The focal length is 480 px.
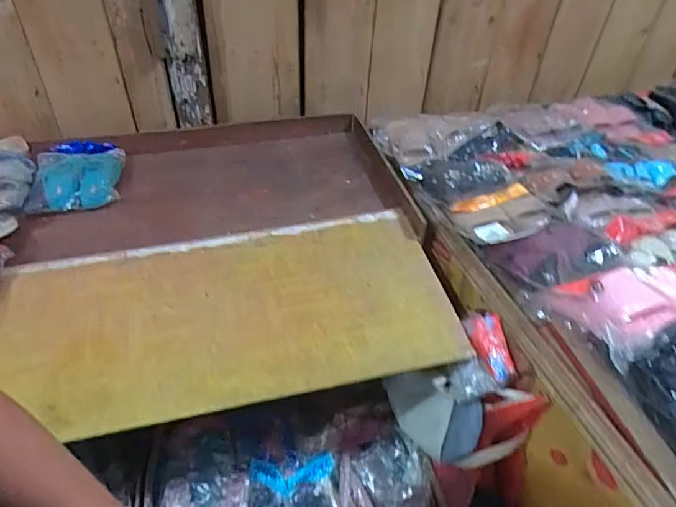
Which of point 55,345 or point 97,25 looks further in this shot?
point 97,25

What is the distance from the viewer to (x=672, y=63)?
1893 mm

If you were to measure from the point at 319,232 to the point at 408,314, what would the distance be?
261 mm

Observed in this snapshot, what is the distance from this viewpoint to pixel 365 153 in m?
1.26

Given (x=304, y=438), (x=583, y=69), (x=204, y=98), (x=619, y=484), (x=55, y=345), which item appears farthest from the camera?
(x=583, y=69)

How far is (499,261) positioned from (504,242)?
0.04 m

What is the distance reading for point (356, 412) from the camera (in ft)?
3.81

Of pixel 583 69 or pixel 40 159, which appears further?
pixel 583 69

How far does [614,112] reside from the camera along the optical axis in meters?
1.45

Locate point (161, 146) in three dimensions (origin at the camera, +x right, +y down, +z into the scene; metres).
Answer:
(-0.482, -0.292, 1.281)

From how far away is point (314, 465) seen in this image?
43.40 inches

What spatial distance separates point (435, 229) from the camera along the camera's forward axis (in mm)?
1071

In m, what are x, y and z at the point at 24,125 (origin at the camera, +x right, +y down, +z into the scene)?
(-0.840, -0.342, 1.250)

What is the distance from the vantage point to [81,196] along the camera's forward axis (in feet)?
3.51

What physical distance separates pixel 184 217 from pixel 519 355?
790 millimetres

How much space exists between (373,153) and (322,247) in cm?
35.4

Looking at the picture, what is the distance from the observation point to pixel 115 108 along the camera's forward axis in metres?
1.24

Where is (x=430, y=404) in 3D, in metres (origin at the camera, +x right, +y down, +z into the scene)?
(0.182, 0.298, 0.942)

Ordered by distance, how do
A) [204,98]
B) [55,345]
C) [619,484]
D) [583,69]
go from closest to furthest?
[619,484] < [55,345] < [204,98] < [583,69]

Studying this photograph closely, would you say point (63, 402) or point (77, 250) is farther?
point (77, 250)

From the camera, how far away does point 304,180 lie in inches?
52.62

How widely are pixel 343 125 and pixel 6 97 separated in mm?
882

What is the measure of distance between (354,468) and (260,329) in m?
0.48
